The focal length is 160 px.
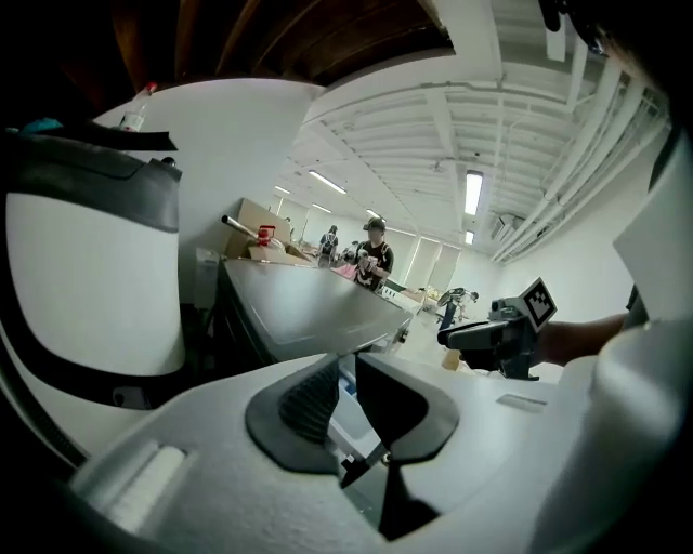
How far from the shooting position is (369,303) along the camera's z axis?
60.5 centimetres

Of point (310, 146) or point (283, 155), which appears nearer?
point (283, 155)

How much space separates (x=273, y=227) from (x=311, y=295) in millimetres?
755

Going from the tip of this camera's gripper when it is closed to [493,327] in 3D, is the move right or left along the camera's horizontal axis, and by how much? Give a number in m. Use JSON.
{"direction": "right", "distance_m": 0.204}

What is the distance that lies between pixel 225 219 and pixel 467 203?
296.1 cm

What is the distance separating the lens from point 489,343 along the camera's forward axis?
0.18m

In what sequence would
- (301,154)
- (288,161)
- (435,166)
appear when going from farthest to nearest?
(288,161)
(301,154)
(435,166)

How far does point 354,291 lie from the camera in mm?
698

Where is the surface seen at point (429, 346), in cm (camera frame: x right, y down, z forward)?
(168.8, 145.9, 293.6)

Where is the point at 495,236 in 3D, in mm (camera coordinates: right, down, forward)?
(3360, -861, 2865)

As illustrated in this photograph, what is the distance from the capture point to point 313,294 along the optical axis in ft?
1.64

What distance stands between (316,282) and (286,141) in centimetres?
155.4

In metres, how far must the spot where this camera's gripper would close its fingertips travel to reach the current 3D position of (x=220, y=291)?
0.58

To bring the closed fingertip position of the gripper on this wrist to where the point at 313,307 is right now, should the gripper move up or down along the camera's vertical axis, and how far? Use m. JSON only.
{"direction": "down", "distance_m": 0.032}

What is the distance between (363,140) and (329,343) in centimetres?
291.3

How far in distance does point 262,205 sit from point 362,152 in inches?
84.56

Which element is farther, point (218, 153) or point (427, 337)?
point (427, 337)

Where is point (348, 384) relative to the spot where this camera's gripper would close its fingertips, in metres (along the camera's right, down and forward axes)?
(-0.003, 0.155, 0.164)

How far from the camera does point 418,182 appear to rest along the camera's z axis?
283.2 centimetres

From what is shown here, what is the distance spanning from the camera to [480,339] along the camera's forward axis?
185mm

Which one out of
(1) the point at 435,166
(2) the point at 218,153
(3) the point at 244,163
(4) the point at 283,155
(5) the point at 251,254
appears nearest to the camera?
(5) the point at 251,254

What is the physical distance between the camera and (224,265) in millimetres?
459

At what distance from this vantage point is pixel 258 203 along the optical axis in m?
1.39

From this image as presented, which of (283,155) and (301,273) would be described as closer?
(301,273)

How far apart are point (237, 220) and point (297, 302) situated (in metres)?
1.21

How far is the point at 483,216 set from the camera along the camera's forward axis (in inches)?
107.25

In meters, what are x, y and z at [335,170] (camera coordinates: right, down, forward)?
(-0.254, -2.540, 3.577)
